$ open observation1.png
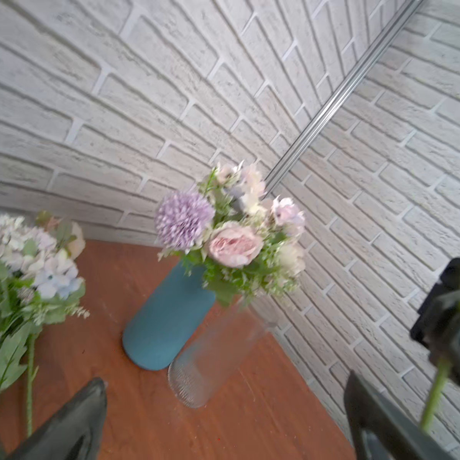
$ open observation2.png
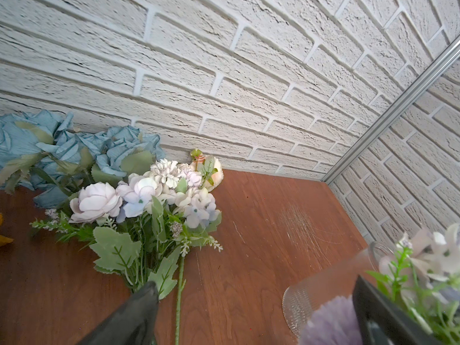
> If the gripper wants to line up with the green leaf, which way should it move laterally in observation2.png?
left
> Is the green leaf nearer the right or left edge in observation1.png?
left
